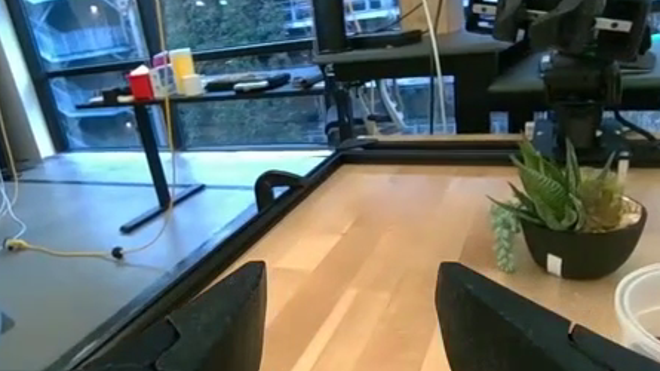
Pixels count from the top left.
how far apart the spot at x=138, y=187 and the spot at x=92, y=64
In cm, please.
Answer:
103.2
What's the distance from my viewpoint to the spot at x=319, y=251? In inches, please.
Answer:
21.4
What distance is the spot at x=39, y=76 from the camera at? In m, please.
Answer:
3.576
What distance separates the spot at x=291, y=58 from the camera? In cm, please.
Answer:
323.0
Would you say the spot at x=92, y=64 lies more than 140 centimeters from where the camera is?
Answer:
Yes
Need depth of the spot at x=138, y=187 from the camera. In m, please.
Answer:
3.298
